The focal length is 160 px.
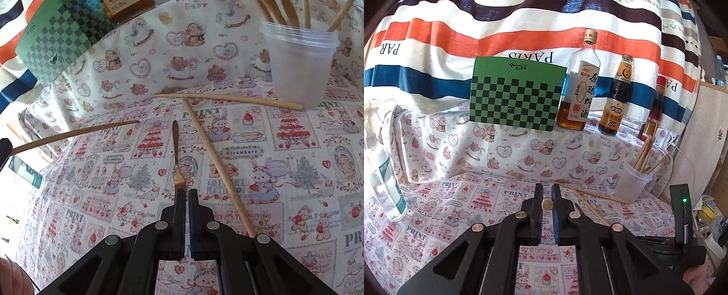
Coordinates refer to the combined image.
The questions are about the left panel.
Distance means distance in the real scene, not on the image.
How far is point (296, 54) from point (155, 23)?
17.7 centimetres

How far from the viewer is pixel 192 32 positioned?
0.177 m

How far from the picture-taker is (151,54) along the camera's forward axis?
210 mm

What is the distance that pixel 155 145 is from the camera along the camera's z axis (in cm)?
20.7

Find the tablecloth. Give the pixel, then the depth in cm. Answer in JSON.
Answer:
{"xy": [304, 185], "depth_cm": 10.9}

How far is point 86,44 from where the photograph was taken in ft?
0.560

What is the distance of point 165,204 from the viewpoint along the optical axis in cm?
15.1

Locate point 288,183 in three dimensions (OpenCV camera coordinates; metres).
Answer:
(0.094, 0.032, 0.117)

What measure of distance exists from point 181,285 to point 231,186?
10.0cm

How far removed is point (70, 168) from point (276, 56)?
14.97 inches

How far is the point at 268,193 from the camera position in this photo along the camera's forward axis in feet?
0.394

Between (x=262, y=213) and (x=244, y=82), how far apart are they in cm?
19.0

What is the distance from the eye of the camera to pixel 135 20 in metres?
0.164

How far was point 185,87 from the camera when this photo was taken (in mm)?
255

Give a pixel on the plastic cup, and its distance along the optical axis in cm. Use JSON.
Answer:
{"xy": [301, 62], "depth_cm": 11.1}

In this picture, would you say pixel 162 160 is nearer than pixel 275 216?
No

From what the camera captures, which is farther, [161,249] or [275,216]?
[275,216]

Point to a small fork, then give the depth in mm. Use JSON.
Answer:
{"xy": [177, 156], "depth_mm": 180}

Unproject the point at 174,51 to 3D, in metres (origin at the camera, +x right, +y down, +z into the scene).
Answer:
(-0.013, -0.141, 0.204)

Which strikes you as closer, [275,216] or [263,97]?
[275,216]
